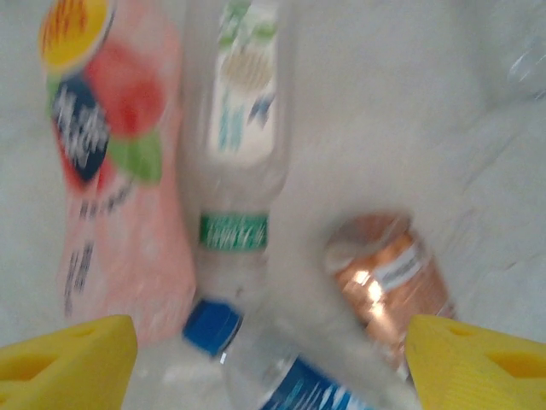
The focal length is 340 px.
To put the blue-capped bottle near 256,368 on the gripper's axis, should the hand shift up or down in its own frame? down
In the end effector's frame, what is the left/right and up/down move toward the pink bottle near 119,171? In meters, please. left: 0.068, up: 0.020
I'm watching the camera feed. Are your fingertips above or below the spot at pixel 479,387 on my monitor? above
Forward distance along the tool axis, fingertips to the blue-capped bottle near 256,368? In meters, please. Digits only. 0.056
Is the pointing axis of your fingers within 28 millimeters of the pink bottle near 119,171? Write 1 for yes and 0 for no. 0
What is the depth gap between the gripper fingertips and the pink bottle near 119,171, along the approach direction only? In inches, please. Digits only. 3.0
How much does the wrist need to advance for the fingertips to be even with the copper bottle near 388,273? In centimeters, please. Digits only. 7.0
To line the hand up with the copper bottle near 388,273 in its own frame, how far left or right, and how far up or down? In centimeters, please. right: 6.1, down: 3.4
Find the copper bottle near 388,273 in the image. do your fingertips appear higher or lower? lower
